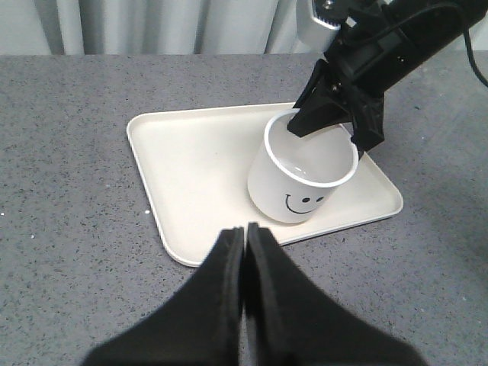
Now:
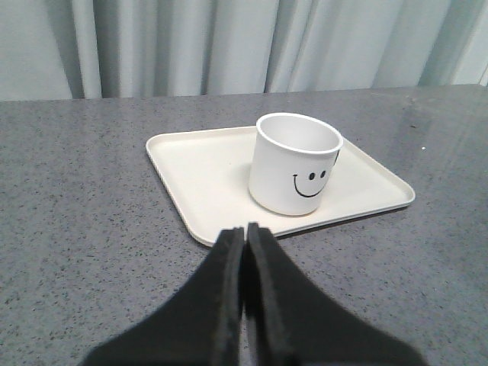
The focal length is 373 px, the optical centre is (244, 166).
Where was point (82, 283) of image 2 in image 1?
[49, 303]
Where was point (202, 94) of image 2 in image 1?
[196, 52]
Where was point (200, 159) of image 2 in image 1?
[184, 146]
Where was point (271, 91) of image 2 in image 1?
[273, 51]
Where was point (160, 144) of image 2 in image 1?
[142, 126]
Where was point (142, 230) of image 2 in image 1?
[115, 238]
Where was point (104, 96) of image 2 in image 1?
[86, 51]
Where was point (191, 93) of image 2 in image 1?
[183, 51]
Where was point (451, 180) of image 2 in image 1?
[443, 182]
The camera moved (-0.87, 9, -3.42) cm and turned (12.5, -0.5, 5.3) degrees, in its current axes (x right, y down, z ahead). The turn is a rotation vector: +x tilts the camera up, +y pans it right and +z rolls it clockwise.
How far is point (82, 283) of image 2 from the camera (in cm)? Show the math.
In image 1: (49, 303)
Lens distortion: small
Without the rotation = (49, 303) rotated by (-12.5, 0.5, -5.3) degrees = (49, 425)
Parallax in y = 425 − 283 = 142 px
Pixels from centre = 425 − 166 = 259 px
Depth = (focal length × move down − pixels from centre × move ahead) ÷ parallax = (373 × 9 − 259 × (-3.42)) ÷ 142 = (3357 − (-885.78)) ÷ 142 = 4242.78 ÷ 142 = 29.9 cm
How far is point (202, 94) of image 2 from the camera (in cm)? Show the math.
In image 1: (196, 52)
Lens distortion: small
Without the rotation = (196, 52) rotated by (-12.5, 0.5, -5.3) degrees = (195, 141)
Parallax in y = 141 − 94 = 47 px
Pixels from centre = 141 − 166 = -25 px
Depth = (focal length × move down − pixels from centre × move ahead) ÷ parallax = (373 × 9 − (-25) × (-3.42)) ÷ 47 = (3357 − 85.5) ÷ 47 = 3271.5 ÷ 47 = 69.6 cm
